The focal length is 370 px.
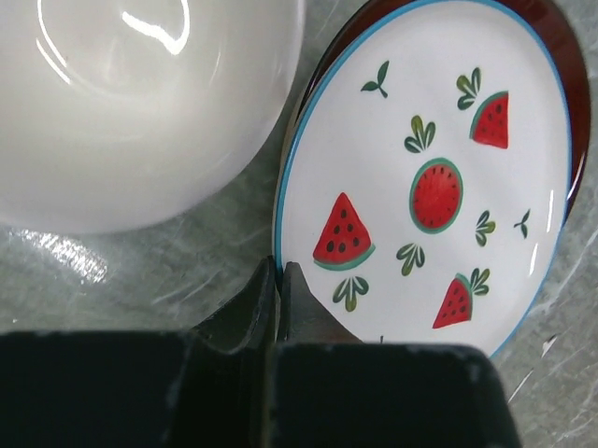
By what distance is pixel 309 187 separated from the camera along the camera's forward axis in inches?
6.73

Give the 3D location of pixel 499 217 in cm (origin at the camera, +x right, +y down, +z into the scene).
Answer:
(12.4, -0.5, 22.4)

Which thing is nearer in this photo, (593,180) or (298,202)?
(298,202)

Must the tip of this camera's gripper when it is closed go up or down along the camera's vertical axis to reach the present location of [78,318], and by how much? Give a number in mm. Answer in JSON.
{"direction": "down", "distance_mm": 32}

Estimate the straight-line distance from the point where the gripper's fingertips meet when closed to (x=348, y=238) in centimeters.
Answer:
5.0

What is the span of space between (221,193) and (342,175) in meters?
0.073

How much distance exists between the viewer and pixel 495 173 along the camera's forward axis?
214mm

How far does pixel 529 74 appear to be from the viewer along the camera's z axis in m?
0.200

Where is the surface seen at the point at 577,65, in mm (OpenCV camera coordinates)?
(160, -92, 207)

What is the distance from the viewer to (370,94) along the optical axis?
170 millimetres

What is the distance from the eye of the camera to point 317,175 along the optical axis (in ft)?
0.560

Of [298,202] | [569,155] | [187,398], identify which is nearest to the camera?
[187,398]

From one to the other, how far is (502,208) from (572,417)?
27.2 cm

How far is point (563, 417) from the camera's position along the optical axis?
0.346 m

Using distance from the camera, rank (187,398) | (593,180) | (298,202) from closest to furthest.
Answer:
(187,398), (298,202), (593,180)

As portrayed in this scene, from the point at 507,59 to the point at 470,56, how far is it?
26mm

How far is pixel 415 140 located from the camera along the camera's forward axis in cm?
18.8

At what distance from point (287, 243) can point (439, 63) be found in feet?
0.379

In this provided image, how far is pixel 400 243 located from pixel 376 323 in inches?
1.87

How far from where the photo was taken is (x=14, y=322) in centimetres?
18.5

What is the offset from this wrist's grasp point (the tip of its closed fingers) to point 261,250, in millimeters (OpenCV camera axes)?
(-16, -3, 73)

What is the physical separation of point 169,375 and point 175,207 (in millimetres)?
74

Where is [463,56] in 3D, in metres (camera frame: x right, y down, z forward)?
(0.083, -0.085, 0.182)

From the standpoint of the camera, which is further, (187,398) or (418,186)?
(418,186)

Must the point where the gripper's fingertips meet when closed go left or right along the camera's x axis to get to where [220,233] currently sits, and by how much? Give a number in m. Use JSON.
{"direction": "left", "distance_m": 0.039}

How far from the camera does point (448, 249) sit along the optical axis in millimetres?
215

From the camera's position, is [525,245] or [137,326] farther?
[525,245]
